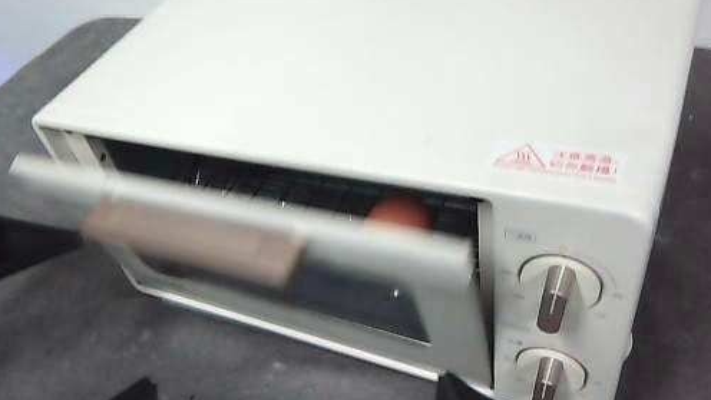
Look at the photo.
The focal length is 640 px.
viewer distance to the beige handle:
13 in.
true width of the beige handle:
1 in.
